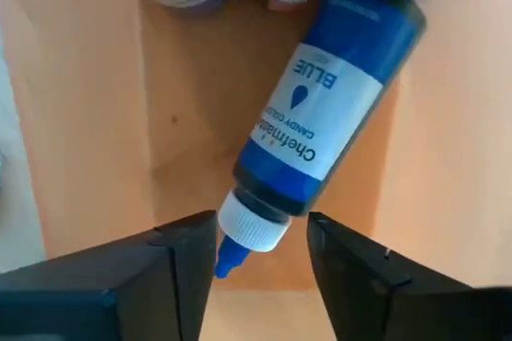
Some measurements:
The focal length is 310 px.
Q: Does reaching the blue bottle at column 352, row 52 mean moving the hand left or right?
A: right
